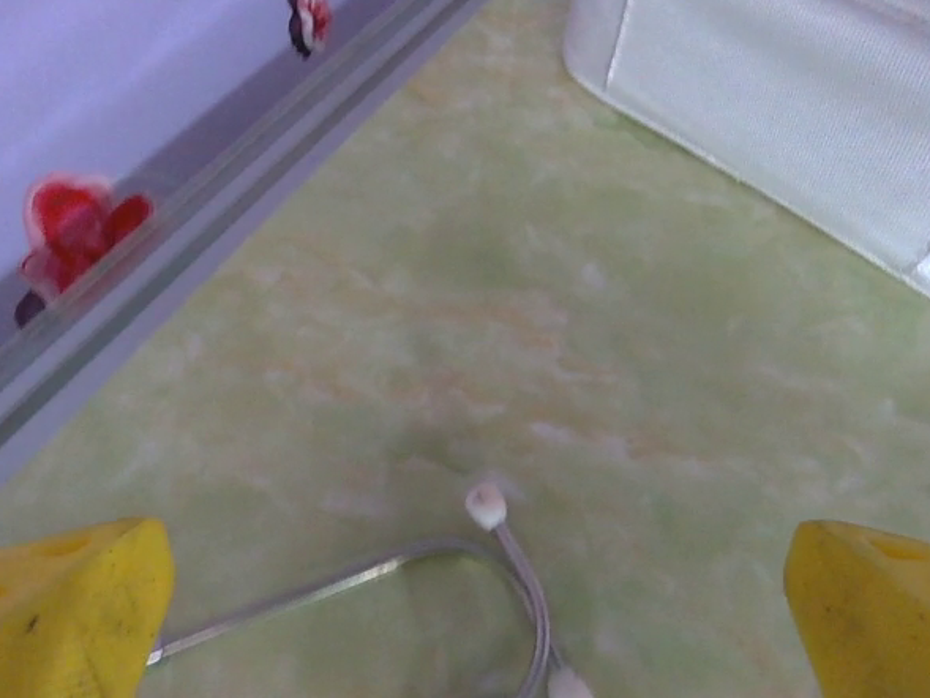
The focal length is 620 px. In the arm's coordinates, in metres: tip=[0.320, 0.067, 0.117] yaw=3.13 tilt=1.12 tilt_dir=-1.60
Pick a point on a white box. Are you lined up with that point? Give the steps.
White box: pixel (809, 65)
Spot straight below the gripper: (461, 621)
Gap right in the image ~ 0.119 m
Gap up in the image ~ 0.174 m
Image right, in the arm's axes = (cos(yaw), sin(yaw)) = (cos(3.13), sin(3.13)) = (-1.000, 0.012)
Image up, in the arm's axes = (-sin(yaw), cos(yaw)) = (-0.012, -1.000)
Move = gap right * image right + gap up * image up = 0.119 * (-1.000, 0.012) + 0.174 * (-0.012, -1.000) = (-0.121, -0.173) m
Goal = tip + move = (0.320, 0.067) + (-0.121, -0.173) = (0.199, -0.106) m
Length of the move = sqrt((-0.121)**2 + (-0.173)**2) = 0.211 m
Lined up (within 0.02 m)? 0.211 >= 0.02, so no
